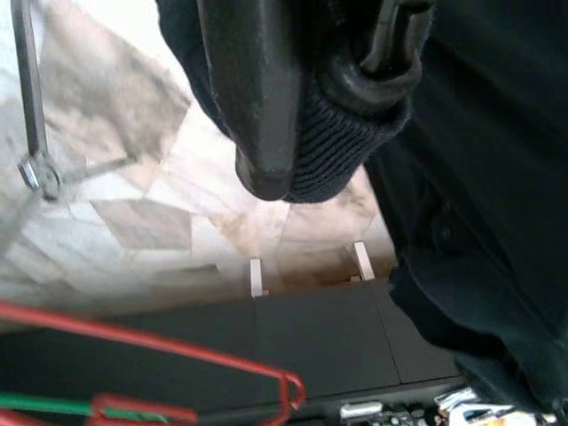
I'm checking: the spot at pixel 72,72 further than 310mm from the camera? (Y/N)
Y.
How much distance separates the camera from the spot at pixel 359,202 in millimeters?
Approximately 1178mm.
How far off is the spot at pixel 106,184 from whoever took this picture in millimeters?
Approximately 1009mm.
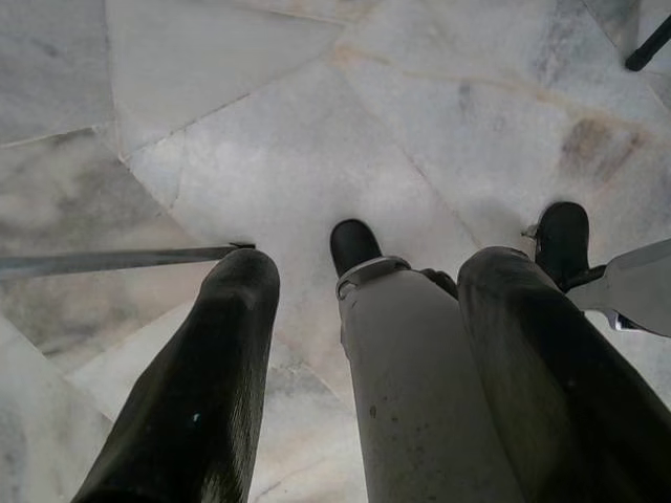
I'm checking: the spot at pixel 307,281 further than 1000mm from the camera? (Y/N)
N.
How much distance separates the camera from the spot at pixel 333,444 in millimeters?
Approximately 657mm.
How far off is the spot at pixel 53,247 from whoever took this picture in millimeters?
Approximately 618mm.
